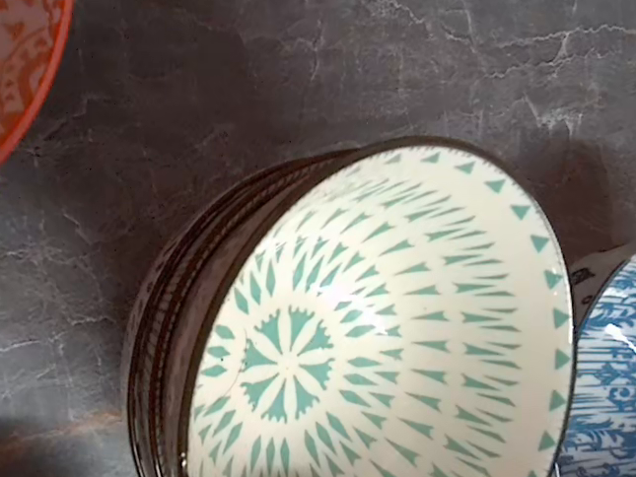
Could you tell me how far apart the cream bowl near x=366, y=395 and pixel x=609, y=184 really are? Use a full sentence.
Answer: The direct distance between the cream bowl near x=366, y=395 and pixel x=609, y=184 works out to 7.5 in.
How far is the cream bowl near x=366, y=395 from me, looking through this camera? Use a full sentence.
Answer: From where the picture was taken, the cream bowl near x=366, y=395 is about 8.4 in away.
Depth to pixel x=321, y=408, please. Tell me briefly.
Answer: Pixel x=321, y=408 is at a depth of 8.2 in.
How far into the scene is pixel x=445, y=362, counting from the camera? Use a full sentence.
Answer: As far as I can tell, pixel x=445, y=362 is 8.2 in from the camera.
